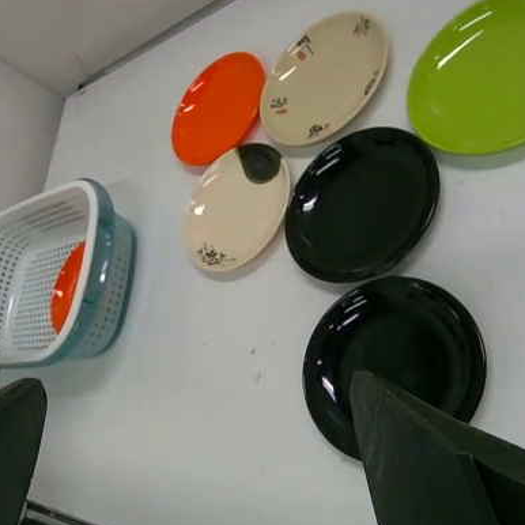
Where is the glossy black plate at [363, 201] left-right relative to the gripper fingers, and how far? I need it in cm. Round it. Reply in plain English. The off-center distance of the glossy black plate at [363, 201] from the gripper centerline is 14 centimetres to the right.
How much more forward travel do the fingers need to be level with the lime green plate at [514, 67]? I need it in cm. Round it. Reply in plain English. The gripper's remaining advance to be level with the lime green plate at [514, 67] is 34 centimetres.
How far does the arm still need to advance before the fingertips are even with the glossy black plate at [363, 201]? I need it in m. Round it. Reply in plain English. The glossy black plate at [363, 201] lies ahead of the gripper tips, along the gripper axis, by 0.31 metres.
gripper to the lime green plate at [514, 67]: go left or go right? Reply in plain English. The lime green plate at [514, 67] lies to the gripper's right.
